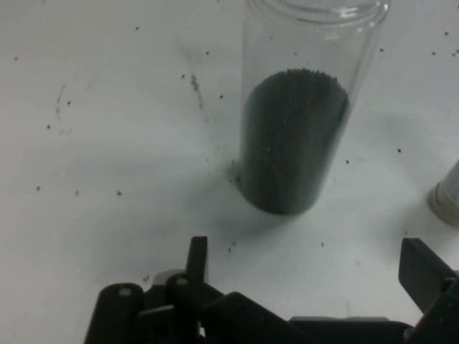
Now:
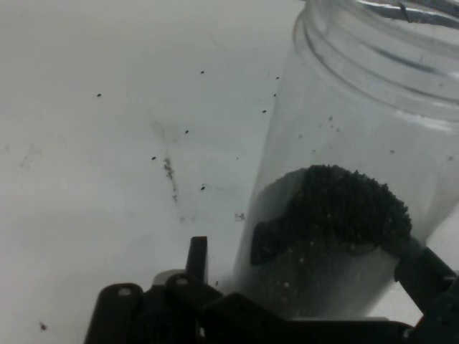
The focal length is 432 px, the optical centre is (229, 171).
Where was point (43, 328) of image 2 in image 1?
[118, 194]
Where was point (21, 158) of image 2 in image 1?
[86, 83]
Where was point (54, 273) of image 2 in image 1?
[121, 160]
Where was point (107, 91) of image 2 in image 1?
[142, 23]
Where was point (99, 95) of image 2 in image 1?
[136, 28]
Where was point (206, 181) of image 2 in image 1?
[223, 91]
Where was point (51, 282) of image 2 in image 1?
[119, 166]
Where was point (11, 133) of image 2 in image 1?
[75, 64]
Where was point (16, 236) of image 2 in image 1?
[91, 137]
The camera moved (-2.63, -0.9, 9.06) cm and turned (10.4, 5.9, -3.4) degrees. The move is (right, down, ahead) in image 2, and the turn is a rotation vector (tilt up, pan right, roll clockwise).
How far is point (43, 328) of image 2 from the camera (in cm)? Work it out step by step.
Match in image 1: (118, 194)
Lens distortion: small
Corrected for the turn = (118, 194) rotated by (-10.4, -5.9, 3.4) degrees = (62, 268)
Shift in y = 268 − 328 = -60 px
Pixels from centre = 268 − 171 = 97 px
Depth = (focal length × move down − pixels from centre × move ahead) / shift = (432 × (-0.9) − 97 × 9.06) / (-60) = (-388.8 − 878.82) / (-60) = -1267.62 / (-60) = 21.1 cm
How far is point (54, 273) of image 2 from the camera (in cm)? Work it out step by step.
Match in image 1: (121, 160)
Lens distortion: small
Corrected for the turn = (121, 160) rotated by (-10.4, -5.9, 3.4) degrees = (69, 232)
Shift in y = 232 − 273 = -41 px
Pixels from centre = 232 − 171 = 61 px
Depth = (focal length × move down − pixels from centre × move ahead) / shift = (432 × (-0.9) − 61 × 9.06) / (-41) = (-388.8 − 552.66) / (-41) = -941.46 / (-41) = 23.0 cm
